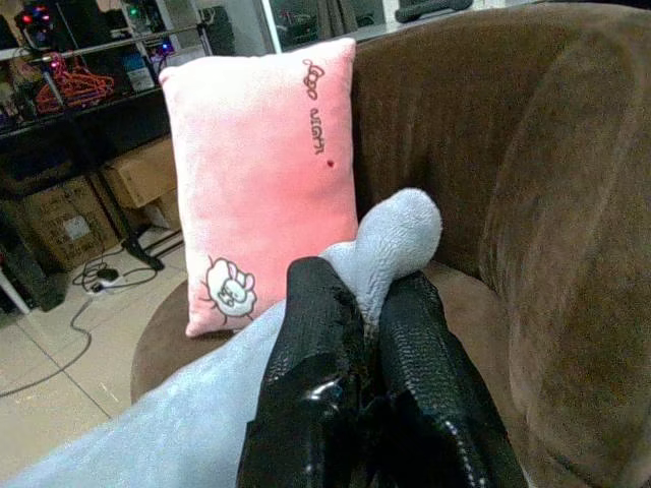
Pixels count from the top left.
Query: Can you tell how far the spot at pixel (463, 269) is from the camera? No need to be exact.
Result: 642 millimeters
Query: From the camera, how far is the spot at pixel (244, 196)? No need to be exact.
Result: 535 millimeters
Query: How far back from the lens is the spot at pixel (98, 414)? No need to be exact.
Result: 1105 millimeters
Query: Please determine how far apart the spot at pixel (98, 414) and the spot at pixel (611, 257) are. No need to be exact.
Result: 1232 millimeters
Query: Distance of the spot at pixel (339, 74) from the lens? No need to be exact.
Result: 543 millimeters
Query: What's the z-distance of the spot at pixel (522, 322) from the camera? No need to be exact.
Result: 372 millimeters
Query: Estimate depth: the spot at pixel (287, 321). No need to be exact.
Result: 70 millimeters
